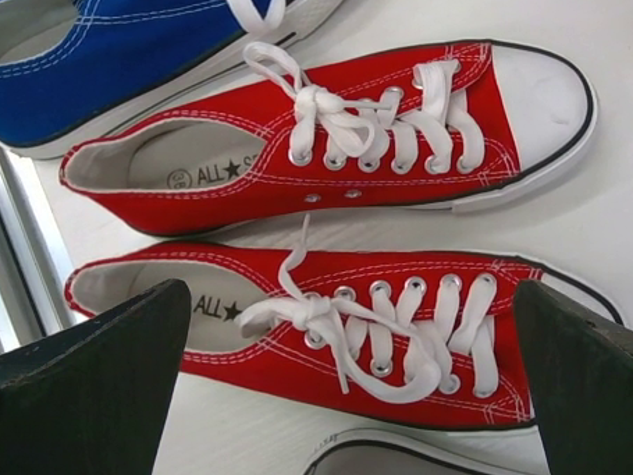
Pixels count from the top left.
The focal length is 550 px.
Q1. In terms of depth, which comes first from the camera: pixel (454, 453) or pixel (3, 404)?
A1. Pixel (3, 404)

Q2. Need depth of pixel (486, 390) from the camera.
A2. 235 millimeters

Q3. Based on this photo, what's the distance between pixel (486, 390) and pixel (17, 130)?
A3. 261 millimeters

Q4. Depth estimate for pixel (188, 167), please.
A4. 292 millimeters

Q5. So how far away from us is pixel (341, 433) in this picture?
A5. 273 millimeters

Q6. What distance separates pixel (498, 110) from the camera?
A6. 251 millimeters

